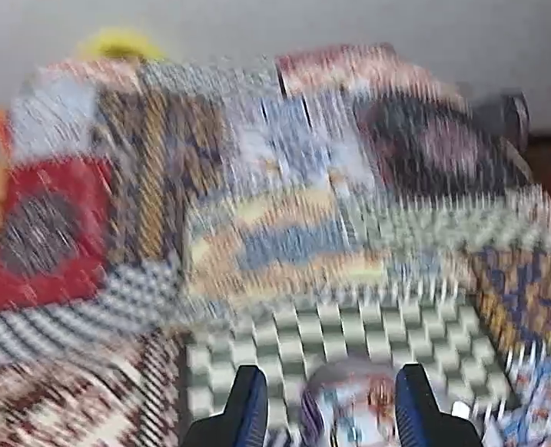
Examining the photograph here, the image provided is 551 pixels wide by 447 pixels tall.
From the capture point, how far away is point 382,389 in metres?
0.247

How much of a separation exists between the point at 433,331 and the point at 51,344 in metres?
0.325

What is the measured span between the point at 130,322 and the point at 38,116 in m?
0.359

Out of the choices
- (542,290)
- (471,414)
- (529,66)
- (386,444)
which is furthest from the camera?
(529,66)

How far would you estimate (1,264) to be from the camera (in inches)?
19.52

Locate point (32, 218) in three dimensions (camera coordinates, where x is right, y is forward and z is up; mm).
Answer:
(-300, 527, 11)

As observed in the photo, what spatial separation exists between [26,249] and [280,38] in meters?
1.130

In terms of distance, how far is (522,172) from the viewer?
0.654m

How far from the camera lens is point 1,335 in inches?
16.58

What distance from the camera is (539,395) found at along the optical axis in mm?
263

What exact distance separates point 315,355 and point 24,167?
470 millimetres

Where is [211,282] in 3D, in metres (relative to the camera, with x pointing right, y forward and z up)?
(-0.058, 0.421, -0.052)

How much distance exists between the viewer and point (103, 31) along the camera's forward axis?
1.260 meters

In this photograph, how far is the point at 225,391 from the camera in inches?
10.65

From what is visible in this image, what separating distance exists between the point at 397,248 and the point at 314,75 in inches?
19.20

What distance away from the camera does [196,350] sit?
29.5cm

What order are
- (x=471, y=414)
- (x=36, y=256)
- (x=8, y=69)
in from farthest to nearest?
(x=8, y=69) → (x=36, y=256) → (x=471, y=414)

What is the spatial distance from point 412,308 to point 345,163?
0.348 m

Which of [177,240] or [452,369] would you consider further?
[177,240]

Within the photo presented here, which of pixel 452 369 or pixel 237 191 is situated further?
pixel 237 191

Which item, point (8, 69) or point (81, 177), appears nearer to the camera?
point (81, 177)

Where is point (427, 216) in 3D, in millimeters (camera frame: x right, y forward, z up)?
(171, 514, 9)

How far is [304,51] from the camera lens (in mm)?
1461
